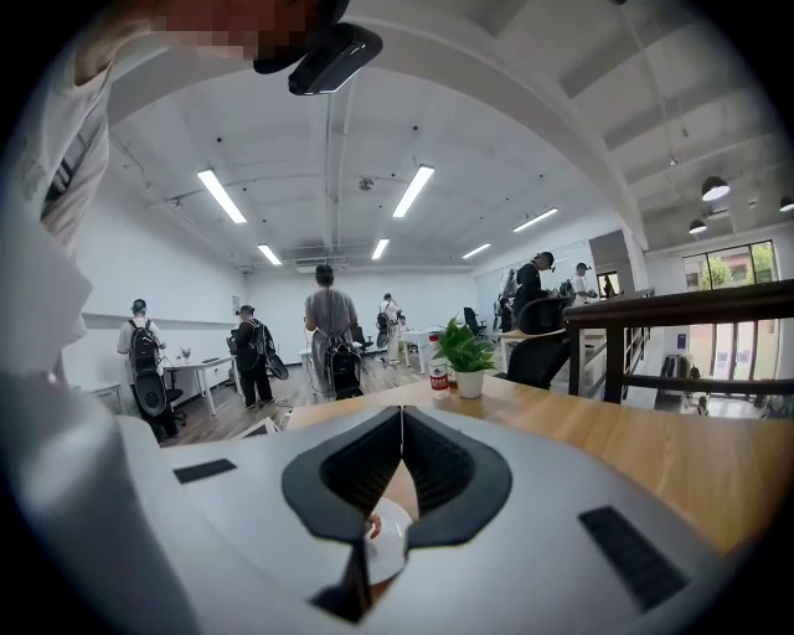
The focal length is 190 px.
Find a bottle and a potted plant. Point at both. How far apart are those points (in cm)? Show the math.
Bottle: at (439, 380), depth ≈ 60.7 cm
Potted plant: at (469, 356), depth ≈ 57.3 cm
Offset in the image plane ≈ 12.4 cm
Depth offset = 60.7 - 57.3 = 3.4 cm
Distance = √(offset in the image plane² + depth offset²) = √(12.4² + 3.4²) = 12.9 cm
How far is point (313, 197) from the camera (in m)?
2.991
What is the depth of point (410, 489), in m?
0.258
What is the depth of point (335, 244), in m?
5.159
